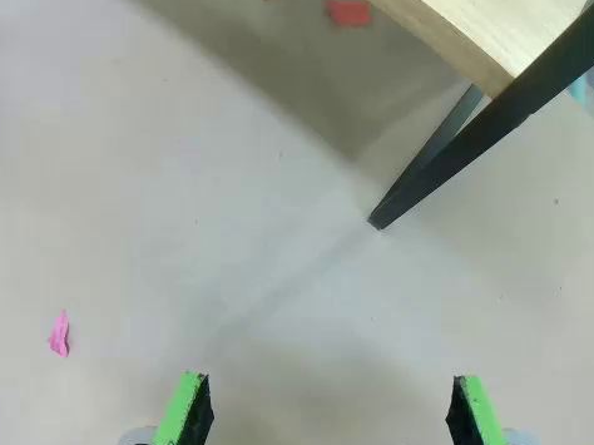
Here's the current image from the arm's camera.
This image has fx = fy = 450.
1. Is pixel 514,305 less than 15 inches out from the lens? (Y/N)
Y
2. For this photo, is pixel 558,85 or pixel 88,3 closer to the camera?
Pixel 558,85 sits closer.
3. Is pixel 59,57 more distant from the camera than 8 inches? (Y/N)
Y
